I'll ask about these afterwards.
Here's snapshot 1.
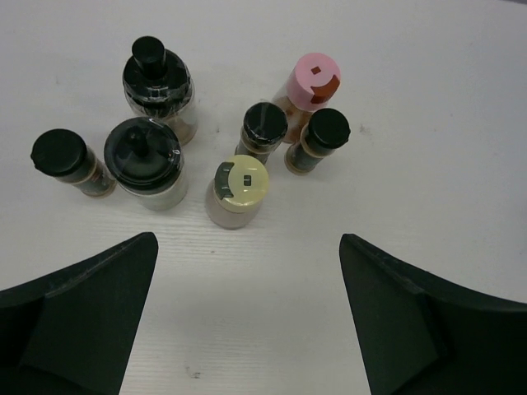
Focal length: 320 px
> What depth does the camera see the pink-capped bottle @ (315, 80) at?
Along the camera's viewing axis, the pink-capped bottle @ (315, 80) is 12.0in out.
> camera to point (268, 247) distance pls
From the viewpoint of this photo, point (268, 247) is 14.7in away.
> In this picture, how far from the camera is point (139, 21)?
In this image, the depth of point (139, 21) is roughly 15.8in.
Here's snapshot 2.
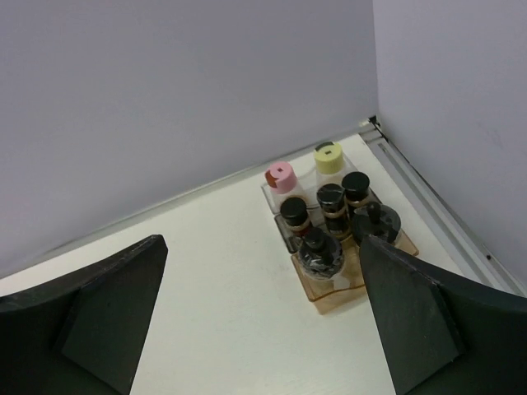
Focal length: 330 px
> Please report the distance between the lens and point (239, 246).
The image puts point (239, 246) at a depth of 23.6in.
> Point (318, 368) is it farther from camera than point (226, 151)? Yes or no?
no
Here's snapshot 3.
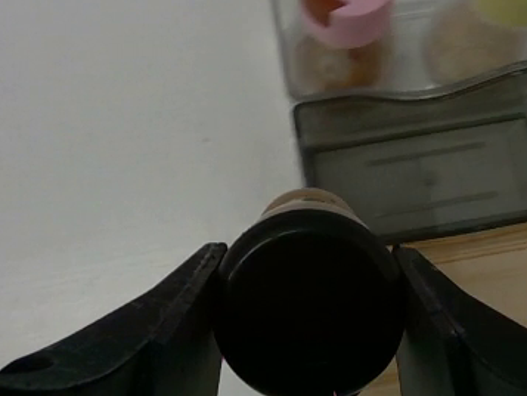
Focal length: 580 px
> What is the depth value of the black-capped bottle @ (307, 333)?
The black-capped bottle @ (307, 333) appears at a camera distance of 4.6in.
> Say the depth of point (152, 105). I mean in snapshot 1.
The z-distance from the camera to point (152, 105) is 10.9in.
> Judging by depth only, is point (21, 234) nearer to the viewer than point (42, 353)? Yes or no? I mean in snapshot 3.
no
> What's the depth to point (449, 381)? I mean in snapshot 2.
Point (449, 381) lies at roughly 3.0in from the camera.
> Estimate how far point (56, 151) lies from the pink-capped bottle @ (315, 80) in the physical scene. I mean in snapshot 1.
Point (56, 151) lies at a distance from the pink-capped bottle @ (315, 80) of about 9.2in.
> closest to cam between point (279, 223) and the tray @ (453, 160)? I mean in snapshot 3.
Depth-wise, of point (279, 223) and the tray @ (453, 160), the nearer is point (279, 223).
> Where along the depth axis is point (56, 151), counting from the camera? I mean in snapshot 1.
Point (56, 151) lies at roughly 10.0in from the camera.
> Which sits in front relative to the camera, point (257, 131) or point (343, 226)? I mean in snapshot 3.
Between point (257, 131) and point (343, 226), the lens is nearest to point (343, 226).
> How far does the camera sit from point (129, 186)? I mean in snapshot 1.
The camera sees point (129, 186) at a depth of 10.2in.
